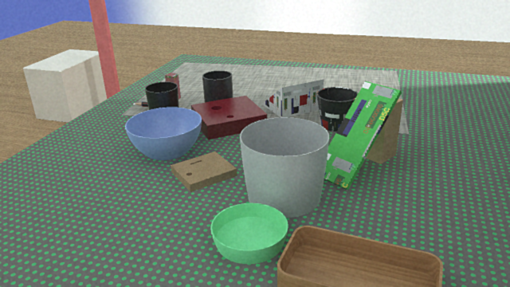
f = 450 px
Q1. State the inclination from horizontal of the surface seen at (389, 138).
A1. ~90°

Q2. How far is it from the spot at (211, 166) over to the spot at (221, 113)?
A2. ~0.177 meters

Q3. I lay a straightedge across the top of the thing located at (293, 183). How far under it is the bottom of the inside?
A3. ~0.097 meters

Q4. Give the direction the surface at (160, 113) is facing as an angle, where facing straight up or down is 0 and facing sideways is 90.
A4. ~80°

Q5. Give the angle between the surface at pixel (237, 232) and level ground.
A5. ~0°

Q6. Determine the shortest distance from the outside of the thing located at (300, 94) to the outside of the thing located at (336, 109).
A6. ~0.043 meters

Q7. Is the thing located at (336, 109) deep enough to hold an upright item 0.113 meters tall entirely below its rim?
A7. no

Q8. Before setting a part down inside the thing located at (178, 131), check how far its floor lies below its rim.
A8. ~0.051 meters

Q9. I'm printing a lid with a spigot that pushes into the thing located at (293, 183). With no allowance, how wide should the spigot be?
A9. ~0.120 meters

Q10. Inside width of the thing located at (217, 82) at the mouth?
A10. ~0.058 meters

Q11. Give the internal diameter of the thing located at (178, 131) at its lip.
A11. ~0.128 meters

